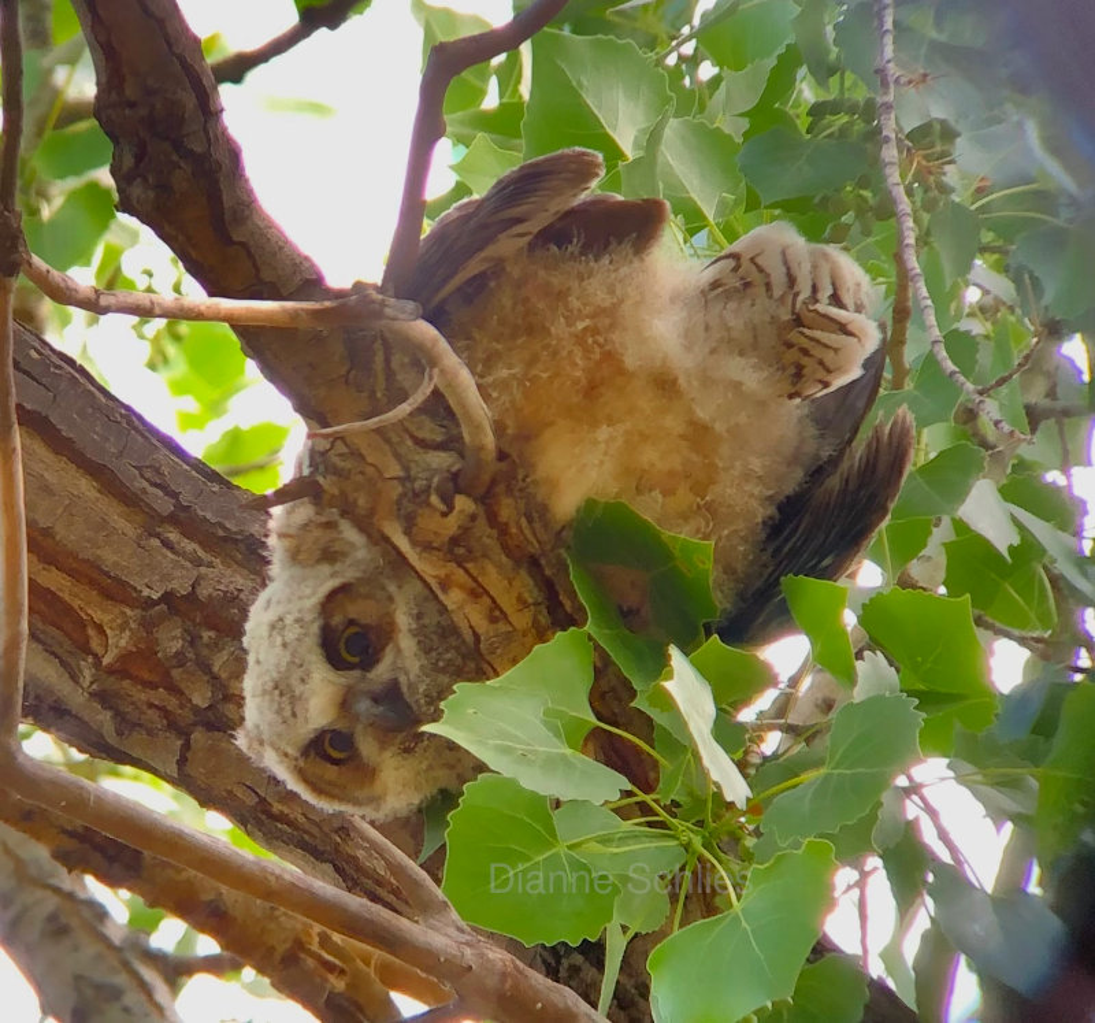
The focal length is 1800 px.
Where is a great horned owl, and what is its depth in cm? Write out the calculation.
Location: (581, 429)
Edges: (241, 736), (832, 248)
Size in the image = √((832 − 241)² + (736 − 248)²) = 766 px
Actual size ≈ 35.0 cm
Distance from the camera = focal length × actual size ÷ size in the image = 1800 × 35.0 ÷ 766 = 82.2 cm
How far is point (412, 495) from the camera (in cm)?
78.5
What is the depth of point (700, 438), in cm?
82.7
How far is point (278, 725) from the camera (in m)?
0.867
